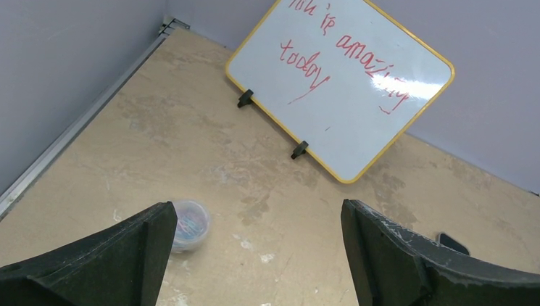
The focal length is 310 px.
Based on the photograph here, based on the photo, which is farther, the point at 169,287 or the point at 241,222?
the point at 241,222

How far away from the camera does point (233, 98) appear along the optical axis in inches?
25.06

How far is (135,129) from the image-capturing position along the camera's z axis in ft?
1.66

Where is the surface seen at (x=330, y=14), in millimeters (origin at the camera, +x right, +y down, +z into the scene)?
(114, -258, 580)

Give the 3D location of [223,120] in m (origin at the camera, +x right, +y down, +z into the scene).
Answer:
(-0.087, -0.060, 0.588)

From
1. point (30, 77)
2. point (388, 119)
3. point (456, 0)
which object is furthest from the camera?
point (456, 0)

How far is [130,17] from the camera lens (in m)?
0.57

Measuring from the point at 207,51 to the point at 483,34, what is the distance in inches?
22.86

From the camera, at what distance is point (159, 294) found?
0.38 metres

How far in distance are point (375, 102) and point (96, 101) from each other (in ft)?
1.60

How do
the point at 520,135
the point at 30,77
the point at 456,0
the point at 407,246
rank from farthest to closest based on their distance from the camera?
the point at 520,135 → the point at 456,0 → the point at 30,77 → the point at 407,246

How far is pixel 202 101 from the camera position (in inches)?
23.60

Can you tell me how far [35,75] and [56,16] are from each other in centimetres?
7.7

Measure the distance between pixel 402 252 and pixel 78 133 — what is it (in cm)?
51.8

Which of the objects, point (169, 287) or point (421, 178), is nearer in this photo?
point (169, 287)

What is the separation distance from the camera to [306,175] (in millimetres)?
583

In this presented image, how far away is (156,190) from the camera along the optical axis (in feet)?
1.50

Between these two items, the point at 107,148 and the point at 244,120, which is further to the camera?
the point at 244,120

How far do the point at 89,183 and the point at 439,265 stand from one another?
1.496ft

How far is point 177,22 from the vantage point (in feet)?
2.43

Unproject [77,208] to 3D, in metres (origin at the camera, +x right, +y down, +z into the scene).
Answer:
(-0.248, 0.072, 0.402)

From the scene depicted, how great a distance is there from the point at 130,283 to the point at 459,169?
0.88 metres

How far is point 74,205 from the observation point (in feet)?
1.32
